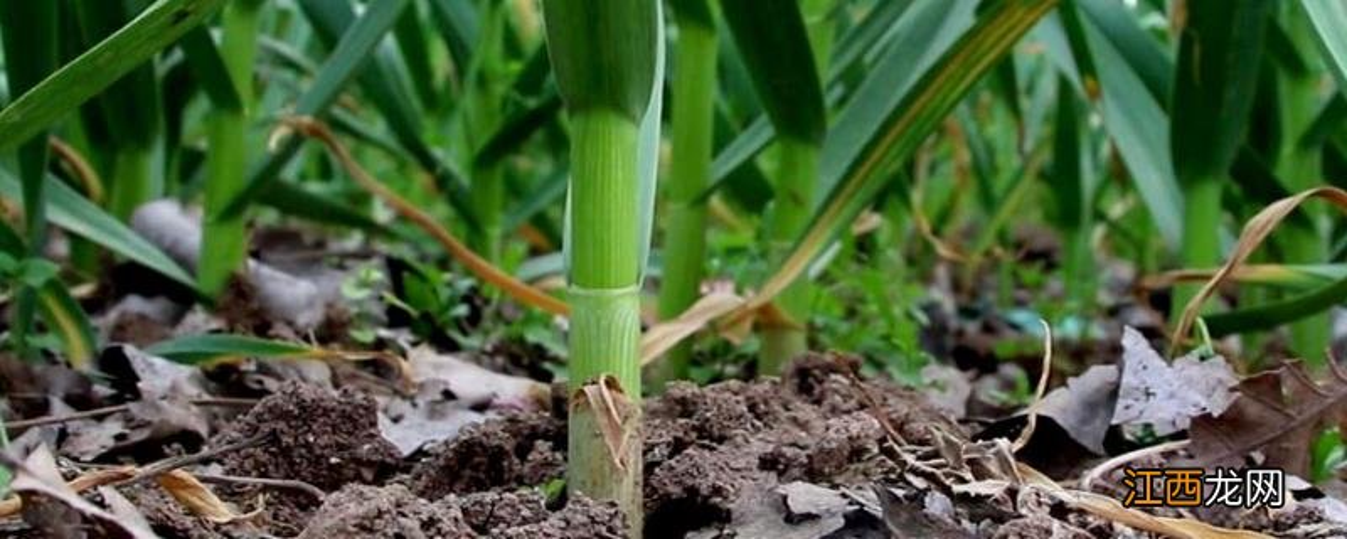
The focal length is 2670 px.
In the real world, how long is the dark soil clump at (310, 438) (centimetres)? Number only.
4.2
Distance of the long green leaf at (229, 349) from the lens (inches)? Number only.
28.7
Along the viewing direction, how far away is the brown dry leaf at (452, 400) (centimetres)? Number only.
75.4
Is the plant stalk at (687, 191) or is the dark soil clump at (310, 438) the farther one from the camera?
plant stalk
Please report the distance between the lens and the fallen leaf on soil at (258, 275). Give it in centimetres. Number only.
86.6
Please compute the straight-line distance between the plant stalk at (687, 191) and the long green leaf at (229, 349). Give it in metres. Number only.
0.149
